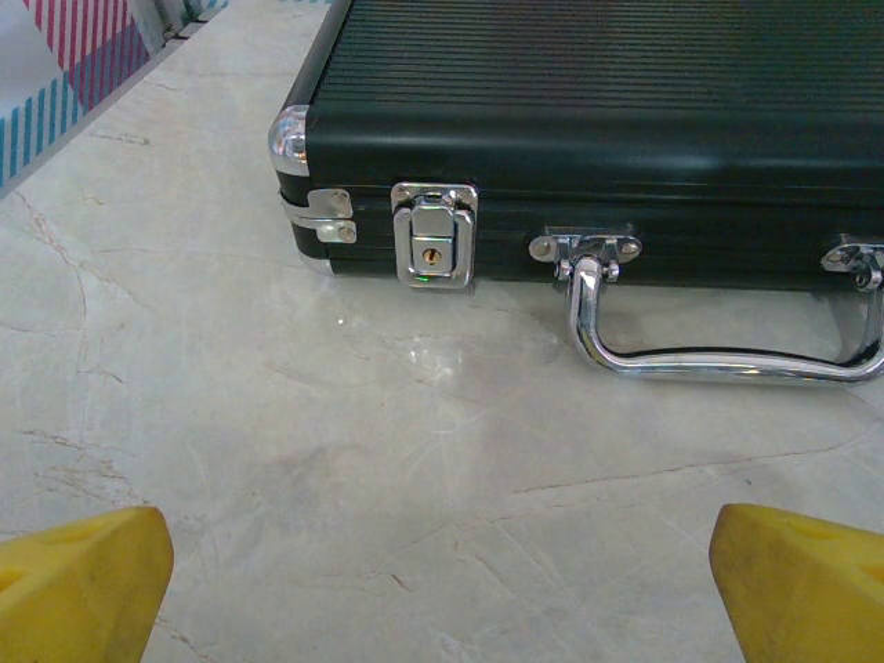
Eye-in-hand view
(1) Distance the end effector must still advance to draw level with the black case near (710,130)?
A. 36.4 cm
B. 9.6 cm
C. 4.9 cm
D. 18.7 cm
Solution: B
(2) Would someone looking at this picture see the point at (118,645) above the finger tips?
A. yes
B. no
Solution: B
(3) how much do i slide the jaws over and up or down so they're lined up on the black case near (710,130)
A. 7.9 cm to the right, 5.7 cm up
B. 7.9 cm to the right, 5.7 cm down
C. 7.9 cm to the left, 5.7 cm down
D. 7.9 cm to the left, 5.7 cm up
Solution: A
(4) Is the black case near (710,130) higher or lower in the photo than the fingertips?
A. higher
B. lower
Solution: A
